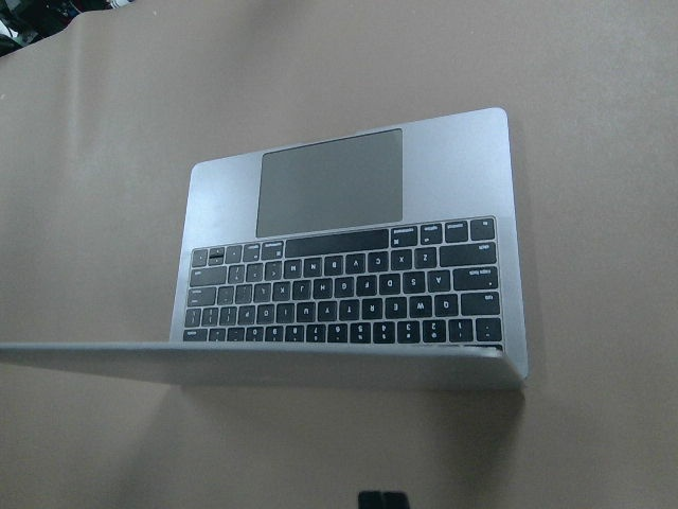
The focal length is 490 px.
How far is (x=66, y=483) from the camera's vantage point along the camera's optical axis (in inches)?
18.01

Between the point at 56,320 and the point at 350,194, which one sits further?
the point at 56,320

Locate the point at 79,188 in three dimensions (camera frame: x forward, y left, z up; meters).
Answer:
(0.569, 0.303, 0.075)

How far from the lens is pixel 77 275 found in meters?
0.53

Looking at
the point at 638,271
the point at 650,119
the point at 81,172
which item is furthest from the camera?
the point at 81,172

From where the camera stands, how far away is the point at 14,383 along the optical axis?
0.52m

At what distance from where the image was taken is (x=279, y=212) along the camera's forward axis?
0.44 m

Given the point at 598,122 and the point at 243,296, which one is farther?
the point at 243,296

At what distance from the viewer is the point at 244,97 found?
510mm

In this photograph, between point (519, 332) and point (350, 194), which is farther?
point (350, 194)

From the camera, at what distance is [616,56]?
0.37 meters

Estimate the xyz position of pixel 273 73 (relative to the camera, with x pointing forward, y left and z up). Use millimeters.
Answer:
(504, 68, 184)

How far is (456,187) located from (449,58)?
4.97 inches

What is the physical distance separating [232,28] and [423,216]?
13.04 inches

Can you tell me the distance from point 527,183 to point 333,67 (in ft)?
0.73

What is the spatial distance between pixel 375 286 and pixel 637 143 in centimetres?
21.5

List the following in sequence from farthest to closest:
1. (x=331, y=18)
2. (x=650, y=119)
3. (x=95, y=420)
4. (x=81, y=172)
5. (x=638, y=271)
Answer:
(x=81, y=172) → (x=331, y=18) → (x=95, y=420) → (x=650, y=119) → (x=638, y=271)

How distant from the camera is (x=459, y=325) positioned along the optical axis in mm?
353

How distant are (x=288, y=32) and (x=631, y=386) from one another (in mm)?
444

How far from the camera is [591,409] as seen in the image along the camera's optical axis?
12.37 inches

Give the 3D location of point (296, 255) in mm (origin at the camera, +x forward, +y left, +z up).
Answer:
(422, 38, -2)

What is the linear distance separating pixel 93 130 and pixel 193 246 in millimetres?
242

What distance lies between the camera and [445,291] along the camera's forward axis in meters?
0.36
